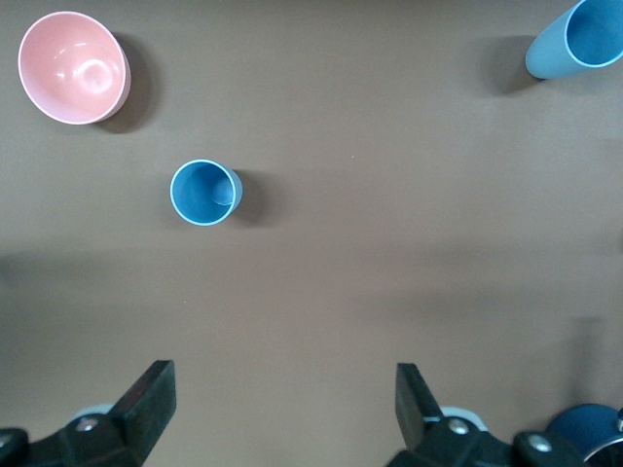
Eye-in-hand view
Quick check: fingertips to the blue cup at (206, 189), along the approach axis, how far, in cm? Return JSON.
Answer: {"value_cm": 39.3}
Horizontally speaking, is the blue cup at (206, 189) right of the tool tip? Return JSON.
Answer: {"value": false}
